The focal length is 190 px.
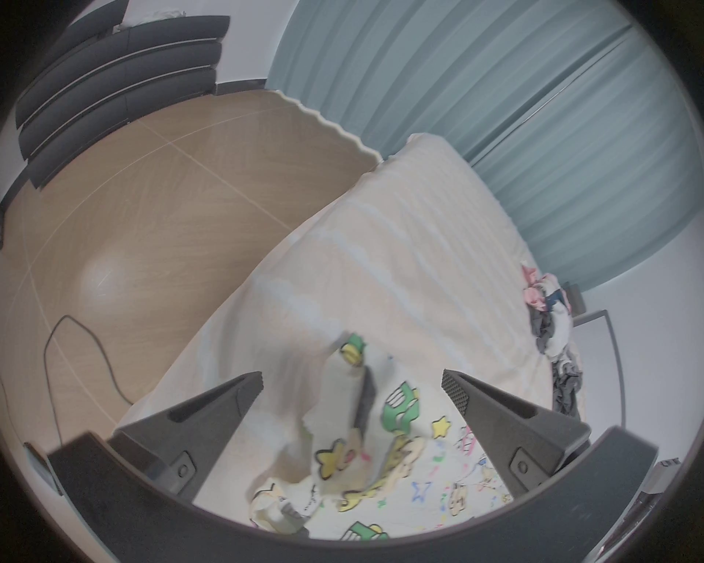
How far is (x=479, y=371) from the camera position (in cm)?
20.9

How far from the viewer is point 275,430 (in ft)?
0.30

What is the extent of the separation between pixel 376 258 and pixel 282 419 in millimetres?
162

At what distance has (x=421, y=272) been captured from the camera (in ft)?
0.73

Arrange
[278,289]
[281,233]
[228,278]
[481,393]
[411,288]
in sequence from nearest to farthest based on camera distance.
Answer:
[481,393]
[278,289]
[411,288]
[228,278]
[281,233]

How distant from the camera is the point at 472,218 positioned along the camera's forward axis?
0.43m

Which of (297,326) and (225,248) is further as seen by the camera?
(225,248)

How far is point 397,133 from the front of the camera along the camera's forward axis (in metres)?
1.07

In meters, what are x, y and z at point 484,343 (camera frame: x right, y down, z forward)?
(0.197, 0.092, 0.240)

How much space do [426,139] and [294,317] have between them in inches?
35.60

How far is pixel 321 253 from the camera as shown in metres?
0.17

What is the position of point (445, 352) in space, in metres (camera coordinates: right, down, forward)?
(0.103, 0.078, 0.189)

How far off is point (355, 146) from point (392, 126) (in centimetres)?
29.4

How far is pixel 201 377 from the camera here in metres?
0.09

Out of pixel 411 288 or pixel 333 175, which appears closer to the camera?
pixel 411 288

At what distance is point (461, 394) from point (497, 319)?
0.30 metres

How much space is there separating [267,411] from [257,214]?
2.218 ft

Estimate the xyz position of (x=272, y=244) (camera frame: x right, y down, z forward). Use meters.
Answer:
(-0.265, -0.125, 0.608)

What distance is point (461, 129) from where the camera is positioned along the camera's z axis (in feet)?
2.85

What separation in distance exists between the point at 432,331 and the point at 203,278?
578 mm

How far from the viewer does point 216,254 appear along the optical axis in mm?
499

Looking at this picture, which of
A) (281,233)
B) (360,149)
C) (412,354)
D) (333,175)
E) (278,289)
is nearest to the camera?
(278,289)

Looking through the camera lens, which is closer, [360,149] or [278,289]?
[278,289]
